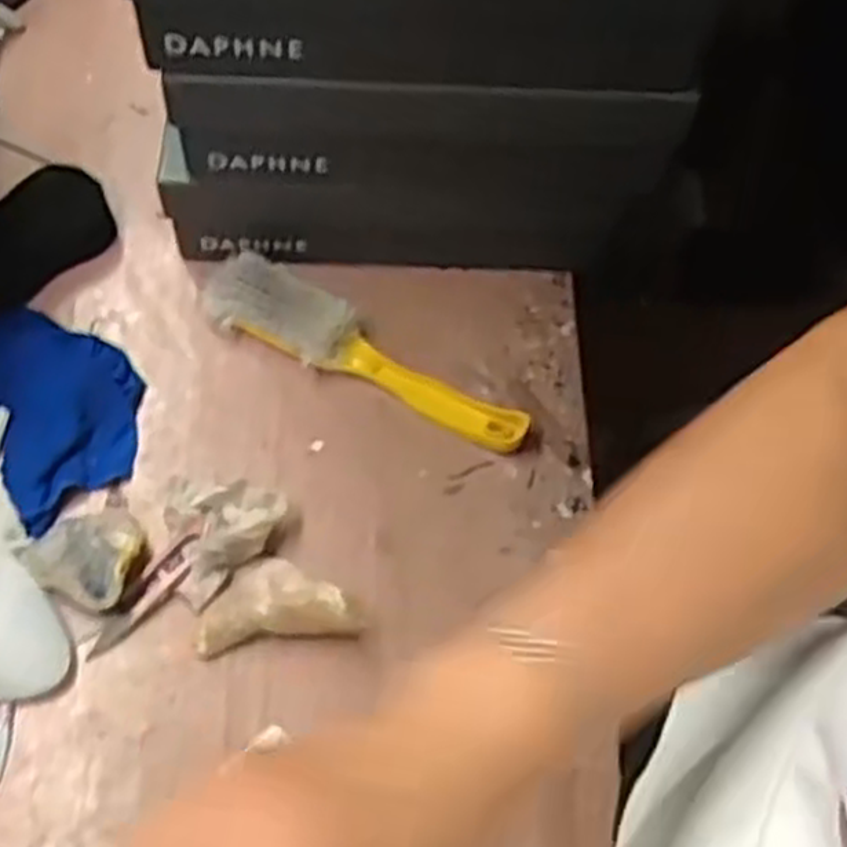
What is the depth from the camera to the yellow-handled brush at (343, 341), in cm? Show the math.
Opposite edges: (208, 277), (533, 429)
Real size across the line of sight: about 23.3 cm
Size in the image = sqrt((533 - 208)^2 + (429 - 277)^2) = 359 px
Focal length: about 1070 px
Depth = focal length * real size / size in the image = 1070 * 23.3 / 359 = 69.4 cm
